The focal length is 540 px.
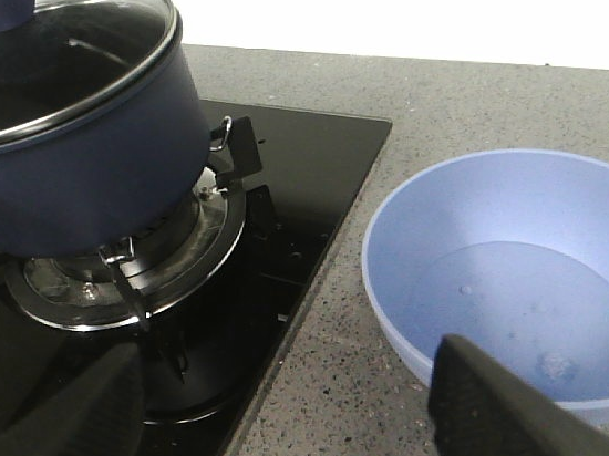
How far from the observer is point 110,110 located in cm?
25.6

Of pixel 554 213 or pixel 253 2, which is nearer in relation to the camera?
pixel 554 213

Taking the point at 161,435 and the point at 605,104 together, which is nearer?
the point at 161,435

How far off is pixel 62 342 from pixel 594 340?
0.30 m

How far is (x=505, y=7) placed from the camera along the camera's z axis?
1.494 ft

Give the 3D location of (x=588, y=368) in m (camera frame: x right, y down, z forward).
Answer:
(0.135, 0.067, 0.263)

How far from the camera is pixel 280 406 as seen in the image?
0.955ft

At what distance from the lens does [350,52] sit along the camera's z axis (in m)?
0.54

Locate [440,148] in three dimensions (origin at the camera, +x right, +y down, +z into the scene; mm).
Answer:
(103, -60, 415)

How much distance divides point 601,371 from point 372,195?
186 mm

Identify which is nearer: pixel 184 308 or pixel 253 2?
pixel 184 308

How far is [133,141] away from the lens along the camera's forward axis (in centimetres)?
27.4

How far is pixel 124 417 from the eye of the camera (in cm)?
9.9

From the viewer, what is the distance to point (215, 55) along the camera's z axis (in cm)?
57.8

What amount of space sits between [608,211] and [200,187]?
26.1 cm

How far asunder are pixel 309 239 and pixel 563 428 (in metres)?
0.29

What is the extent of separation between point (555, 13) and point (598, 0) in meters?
0.03

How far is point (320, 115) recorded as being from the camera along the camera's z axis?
0.46 m

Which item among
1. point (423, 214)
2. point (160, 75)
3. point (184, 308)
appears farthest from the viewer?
point (184, 308)

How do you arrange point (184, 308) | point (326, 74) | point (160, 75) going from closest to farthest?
point (160, 75), point (184, 308), point (326, 74)

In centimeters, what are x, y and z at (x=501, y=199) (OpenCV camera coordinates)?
(10.8, -1.5, 30.1)

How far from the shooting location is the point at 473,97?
45.1 centimetres

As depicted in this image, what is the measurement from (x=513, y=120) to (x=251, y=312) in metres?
0.25
